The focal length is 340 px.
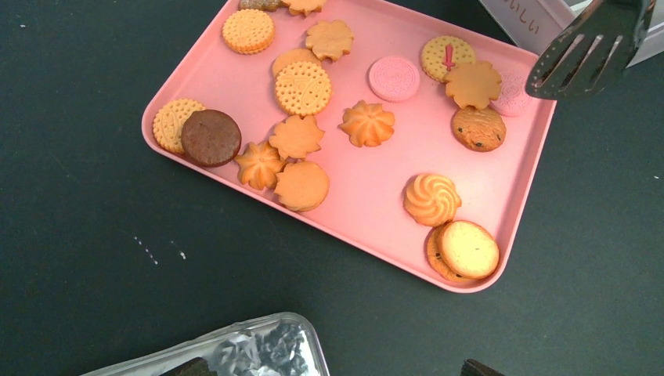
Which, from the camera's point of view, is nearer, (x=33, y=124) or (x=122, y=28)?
(x=33, y=124)

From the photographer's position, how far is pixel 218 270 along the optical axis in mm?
249

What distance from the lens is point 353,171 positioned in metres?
0.27

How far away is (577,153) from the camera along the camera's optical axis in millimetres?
274

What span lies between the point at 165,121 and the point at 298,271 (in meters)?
0.16

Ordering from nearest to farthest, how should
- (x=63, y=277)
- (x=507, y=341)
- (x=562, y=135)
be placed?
(x=507, y=341) → (x=63, y=277) → (x=562, y=135)

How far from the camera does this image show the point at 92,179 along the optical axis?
27.5cm

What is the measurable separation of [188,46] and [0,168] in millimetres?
186

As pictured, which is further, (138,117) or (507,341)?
(138,117)

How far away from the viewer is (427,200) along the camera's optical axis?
9.78 inches

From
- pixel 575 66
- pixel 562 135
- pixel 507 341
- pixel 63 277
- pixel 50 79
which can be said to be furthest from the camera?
pixel 50 79

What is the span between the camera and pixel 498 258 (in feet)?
0.77

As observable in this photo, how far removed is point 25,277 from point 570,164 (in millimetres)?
428

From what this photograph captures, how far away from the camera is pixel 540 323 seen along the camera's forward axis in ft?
0.76

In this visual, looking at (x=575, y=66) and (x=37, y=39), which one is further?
(x=37, y=39)

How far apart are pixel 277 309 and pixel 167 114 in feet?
0.59

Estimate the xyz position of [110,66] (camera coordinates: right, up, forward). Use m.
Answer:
(-0.207, 0.114, 0.312)

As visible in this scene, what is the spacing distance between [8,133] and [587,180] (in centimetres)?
48.4

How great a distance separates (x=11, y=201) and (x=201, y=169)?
0.525ft

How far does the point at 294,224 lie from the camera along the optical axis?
26.0cm

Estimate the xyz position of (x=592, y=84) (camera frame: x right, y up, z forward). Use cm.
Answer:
(15.8, 6.5, 20.7)

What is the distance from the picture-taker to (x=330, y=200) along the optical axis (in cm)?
26.2

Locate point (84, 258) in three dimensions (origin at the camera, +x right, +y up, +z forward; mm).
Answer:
(-188, -51, 254)
